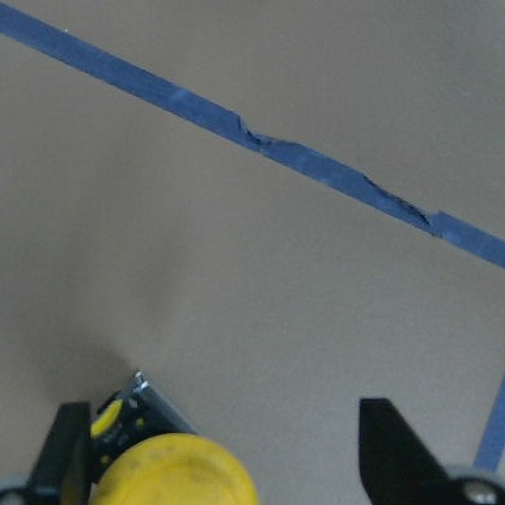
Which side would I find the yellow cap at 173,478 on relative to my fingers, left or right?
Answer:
left
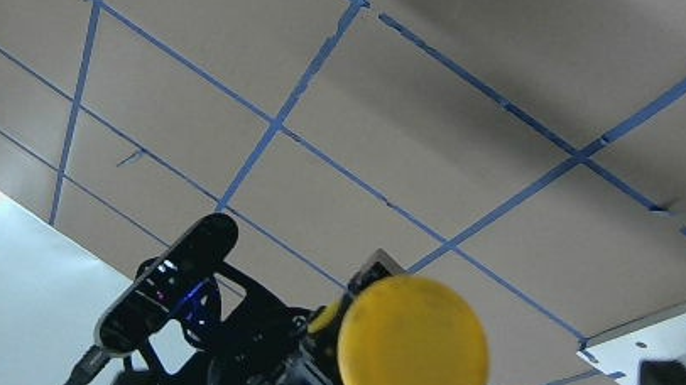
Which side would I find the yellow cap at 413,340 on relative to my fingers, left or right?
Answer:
right
